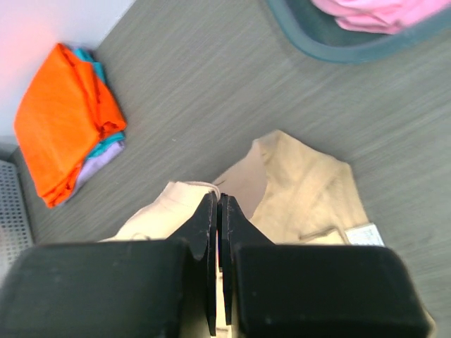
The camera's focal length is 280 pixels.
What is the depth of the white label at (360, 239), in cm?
28.0
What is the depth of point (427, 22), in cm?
19.3
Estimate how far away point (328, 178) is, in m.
0.307
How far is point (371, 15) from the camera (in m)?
0.261
